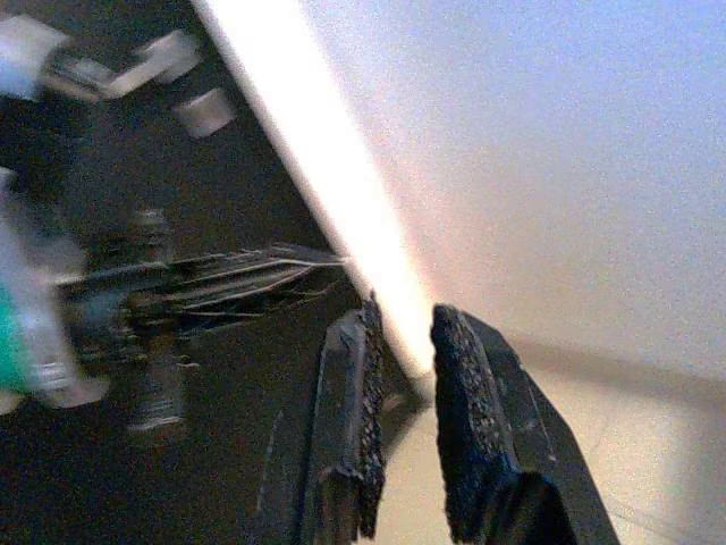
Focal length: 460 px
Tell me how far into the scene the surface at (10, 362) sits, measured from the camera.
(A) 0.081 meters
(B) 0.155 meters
B
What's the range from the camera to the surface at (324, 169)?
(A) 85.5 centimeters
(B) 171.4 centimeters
A
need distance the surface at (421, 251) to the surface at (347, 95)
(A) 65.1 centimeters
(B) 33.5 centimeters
B
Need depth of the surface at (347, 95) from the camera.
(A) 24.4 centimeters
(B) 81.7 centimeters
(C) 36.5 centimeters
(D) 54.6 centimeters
B
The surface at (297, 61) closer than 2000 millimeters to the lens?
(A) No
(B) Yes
B
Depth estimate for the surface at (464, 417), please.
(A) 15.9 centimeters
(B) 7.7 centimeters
B
